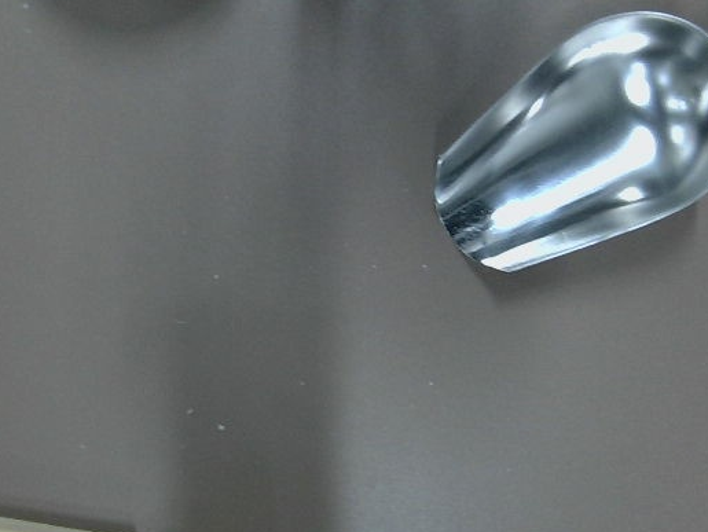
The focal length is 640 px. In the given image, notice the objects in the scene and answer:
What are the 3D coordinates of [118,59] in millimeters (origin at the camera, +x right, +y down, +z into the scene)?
(-132, -116, 359)

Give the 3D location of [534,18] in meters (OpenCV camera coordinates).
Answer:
(0.097, -0.133, 0.348)

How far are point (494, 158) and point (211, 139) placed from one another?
15.4 cm

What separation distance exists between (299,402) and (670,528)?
0.208 meters

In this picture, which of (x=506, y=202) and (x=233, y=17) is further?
(x=233, y=17)

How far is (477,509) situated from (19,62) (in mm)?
357

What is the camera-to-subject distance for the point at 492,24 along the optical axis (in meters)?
0.349

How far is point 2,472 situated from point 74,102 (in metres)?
0.214

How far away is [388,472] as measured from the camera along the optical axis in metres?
0.342

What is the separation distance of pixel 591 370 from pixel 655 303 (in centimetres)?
4.9

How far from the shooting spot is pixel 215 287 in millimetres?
351

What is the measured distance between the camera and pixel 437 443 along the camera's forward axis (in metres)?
0.342

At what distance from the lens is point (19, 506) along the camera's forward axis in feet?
1.157

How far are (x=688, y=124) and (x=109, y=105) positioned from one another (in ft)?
0.996

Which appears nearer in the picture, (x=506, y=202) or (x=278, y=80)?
(x=506, y=202)

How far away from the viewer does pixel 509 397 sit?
1.117ft

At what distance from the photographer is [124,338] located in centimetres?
35.3

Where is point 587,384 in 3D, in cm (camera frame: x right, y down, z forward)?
(12.4, 6.3, 33.9)

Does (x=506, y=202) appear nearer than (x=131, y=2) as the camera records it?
Yes

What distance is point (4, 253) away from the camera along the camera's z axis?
14.12 inches

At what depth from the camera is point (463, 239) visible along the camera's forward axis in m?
0.340
